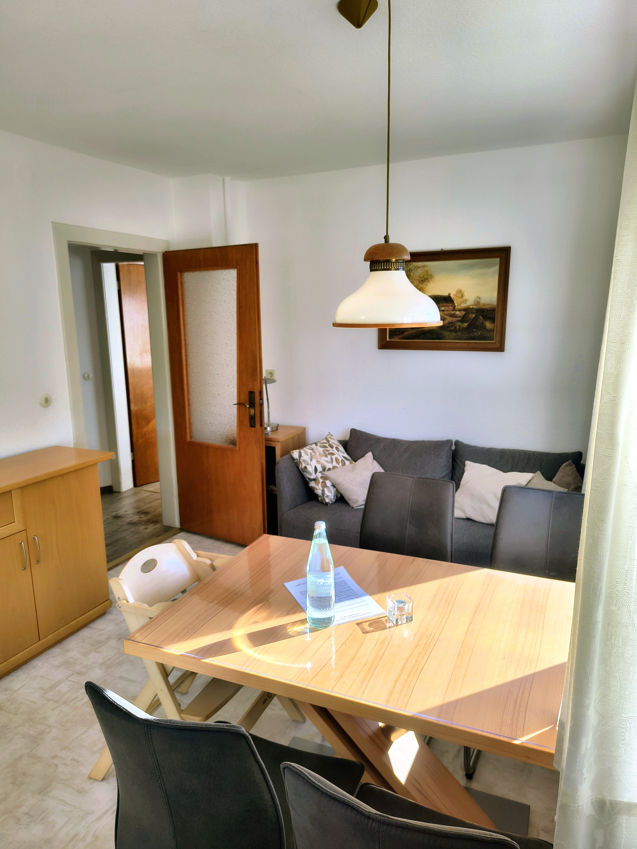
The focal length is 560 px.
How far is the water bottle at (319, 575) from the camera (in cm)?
152.2
